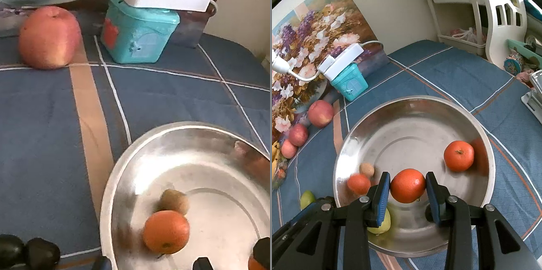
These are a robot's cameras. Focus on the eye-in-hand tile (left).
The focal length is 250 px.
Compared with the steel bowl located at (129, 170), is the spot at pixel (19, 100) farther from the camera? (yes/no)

Yes

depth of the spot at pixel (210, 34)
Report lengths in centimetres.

52.8 cm

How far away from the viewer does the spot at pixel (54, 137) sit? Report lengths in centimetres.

22.6 cm

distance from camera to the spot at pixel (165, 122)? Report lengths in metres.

0.283 m

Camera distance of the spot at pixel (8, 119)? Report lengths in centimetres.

22.6 cm

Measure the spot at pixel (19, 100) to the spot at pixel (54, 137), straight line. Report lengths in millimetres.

64 mm

